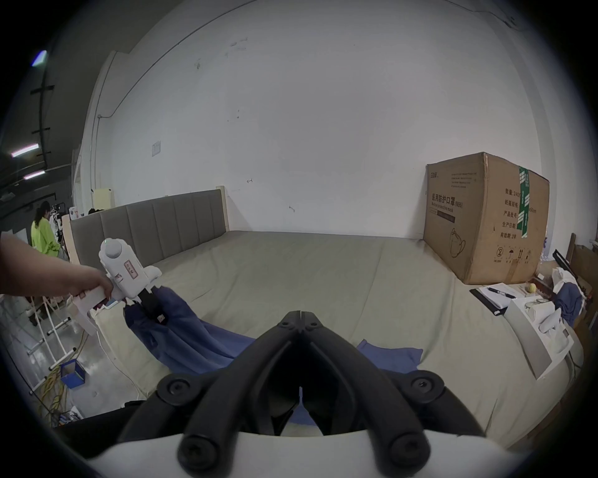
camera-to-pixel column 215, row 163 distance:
132.1 centimetres
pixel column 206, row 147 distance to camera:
130.0 centimetres
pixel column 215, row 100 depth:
114.2 centimetres
